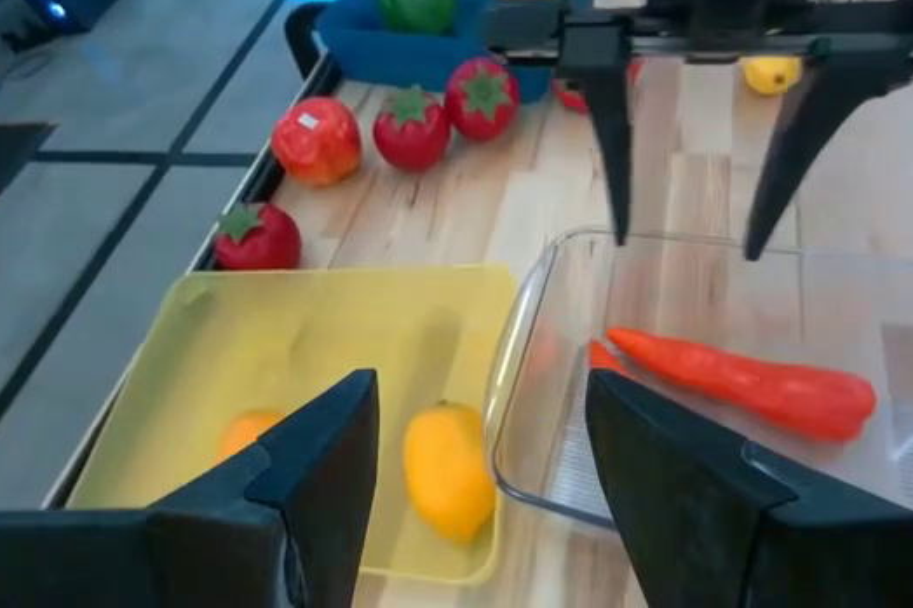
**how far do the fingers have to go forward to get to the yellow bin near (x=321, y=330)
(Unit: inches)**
Approx. 12.2 inches.

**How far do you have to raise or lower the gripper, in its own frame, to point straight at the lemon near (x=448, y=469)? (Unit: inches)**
5.4 inches down.

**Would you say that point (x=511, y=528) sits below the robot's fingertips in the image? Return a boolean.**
True.

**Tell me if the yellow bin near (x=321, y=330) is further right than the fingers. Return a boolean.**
false

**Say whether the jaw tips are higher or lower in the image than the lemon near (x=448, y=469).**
Higher.

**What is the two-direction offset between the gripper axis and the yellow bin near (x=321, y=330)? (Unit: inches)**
3.8 inches left, 4.6 inches down.

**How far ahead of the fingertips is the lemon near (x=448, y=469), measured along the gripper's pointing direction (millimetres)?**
161 millimetres forward.

